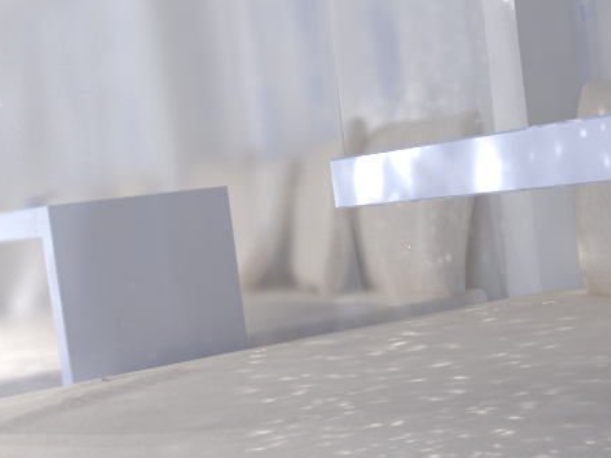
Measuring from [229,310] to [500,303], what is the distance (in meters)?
0.63

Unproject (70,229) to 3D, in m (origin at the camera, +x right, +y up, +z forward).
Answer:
(-0.48, 0.00, 2.56)

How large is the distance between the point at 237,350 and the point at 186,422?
0.95m

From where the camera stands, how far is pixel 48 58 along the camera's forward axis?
2550 mm

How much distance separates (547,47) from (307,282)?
35.8 inches

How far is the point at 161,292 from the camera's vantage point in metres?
2.66

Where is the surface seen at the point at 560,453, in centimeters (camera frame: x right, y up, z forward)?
(26, -23, 123)

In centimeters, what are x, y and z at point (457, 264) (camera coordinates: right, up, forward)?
(39, -9, 308)

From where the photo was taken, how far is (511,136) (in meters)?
1.28

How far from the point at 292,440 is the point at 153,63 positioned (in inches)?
53.1

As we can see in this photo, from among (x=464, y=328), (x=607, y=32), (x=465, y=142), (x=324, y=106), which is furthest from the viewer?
(x=607, y=32)

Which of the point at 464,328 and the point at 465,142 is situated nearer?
the point at 465,142

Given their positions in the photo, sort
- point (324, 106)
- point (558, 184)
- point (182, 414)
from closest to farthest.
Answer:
1. point (558, 184)
2. point (182, 414)
3. point (324, 106)

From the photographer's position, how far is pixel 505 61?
3143 millimetres

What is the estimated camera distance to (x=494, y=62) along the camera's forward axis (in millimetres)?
3182

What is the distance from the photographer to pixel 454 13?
3083 millimetres

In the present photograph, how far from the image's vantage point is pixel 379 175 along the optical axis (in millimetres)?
1503

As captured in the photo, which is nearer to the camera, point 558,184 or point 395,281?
point 558,184

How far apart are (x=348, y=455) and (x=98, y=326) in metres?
1.30

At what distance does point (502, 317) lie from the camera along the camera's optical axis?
251cm

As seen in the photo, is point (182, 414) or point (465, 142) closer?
point (465, 142)

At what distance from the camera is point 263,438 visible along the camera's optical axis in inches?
61.9

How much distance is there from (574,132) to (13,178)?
5.22 feet
